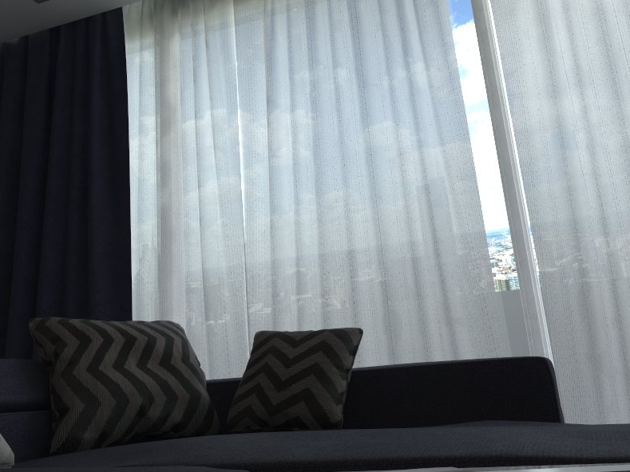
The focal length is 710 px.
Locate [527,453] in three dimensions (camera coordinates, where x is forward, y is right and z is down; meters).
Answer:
(1.42, 0.40, 0.41)

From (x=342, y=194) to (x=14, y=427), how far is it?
1695 mm

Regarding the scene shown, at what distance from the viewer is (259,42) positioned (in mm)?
3563

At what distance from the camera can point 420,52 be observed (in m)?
3.24

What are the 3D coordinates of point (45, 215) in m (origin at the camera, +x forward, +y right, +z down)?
(3.67, -1.42, -0.11)

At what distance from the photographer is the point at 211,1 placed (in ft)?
12.2

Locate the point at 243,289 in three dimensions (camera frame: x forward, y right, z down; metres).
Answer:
(3.32, -0.34, 0.25)

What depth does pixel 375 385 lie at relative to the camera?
93.4 inches

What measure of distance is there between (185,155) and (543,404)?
2118 millimetres

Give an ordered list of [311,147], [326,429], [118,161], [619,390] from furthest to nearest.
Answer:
1. [118,161]
2. [311,147]
3. [619,390]
4. [326,429]

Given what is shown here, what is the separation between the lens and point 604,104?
288cm

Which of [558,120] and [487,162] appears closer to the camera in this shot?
[558,120]

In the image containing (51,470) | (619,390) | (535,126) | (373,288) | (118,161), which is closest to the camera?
(51,470)

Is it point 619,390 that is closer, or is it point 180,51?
point 619,390

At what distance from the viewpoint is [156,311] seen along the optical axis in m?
3.51

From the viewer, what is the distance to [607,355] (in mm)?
2721

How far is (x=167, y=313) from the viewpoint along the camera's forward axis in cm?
342

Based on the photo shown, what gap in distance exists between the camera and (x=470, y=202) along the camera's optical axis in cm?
303

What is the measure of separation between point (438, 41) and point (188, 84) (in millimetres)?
1328

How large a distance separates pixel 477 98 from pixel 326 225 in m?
0.90

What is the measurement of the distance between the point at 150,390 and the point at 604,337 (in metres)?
1.67

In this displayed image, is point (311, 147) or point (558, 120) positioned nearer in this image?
point (558, 120)

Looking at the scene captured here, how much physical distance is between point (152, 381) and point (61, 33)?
244cm
